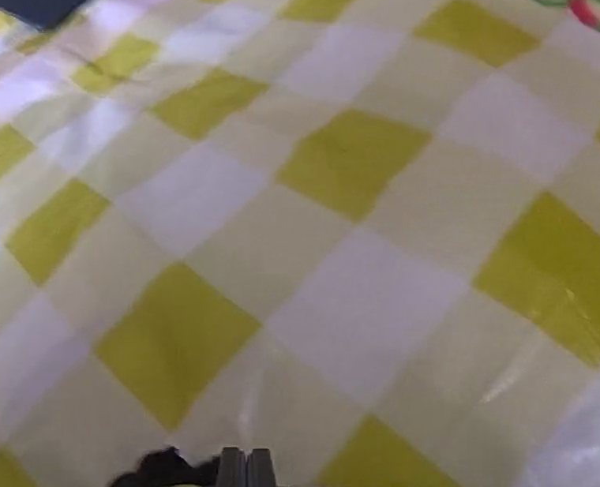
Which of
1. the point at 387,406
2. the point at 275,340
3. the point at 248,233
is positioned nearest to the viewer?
the point at 387,406

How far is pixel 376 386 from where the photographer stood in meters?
0.189

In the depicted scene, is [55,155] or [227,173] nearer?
[227,173]

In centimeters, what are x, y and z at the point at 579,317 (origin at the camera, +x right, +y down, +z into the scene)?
(9.4, 2.2, 18.1)

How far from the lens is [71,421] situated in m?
0.212

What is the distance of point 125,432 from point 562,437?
0.154 metres

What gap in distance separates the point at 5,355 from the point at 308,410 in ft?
0.481

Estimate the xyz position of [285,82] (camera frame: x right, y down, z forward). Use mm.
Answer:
(-7, -86, 305)

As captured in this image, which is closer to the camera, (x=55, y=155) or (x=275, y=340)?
(x=275, y=340)

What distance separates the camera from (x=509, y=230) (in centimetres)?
20.5

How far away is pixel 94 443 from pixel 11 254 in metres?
0.128

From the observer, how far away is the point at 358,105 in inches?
10.76

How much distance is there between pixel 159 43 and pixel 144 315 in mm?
222

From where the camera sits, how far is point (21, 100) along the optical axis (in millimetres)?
375

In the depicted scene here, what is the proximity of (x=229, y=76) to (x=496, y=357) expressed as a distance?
0.222 m

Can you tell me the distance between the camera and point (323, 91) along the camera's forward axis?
290mm

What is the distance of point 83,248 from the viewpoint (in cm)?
26.6

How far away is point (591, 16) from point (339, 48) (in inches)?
6.74

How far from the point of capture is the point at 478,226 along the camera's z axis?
0.209 meters

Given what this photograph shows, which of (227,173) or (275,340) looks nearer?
(275,340)

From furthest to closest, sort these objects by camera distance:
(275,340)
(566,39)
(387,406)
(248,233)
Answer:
(566,39), (248,233), (275,340), (387,406)

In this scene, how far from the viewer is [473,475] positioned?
0.161m

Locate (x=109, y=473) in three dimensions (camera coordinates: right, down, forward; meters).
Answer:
(-0.070, 0.084, 0.197)
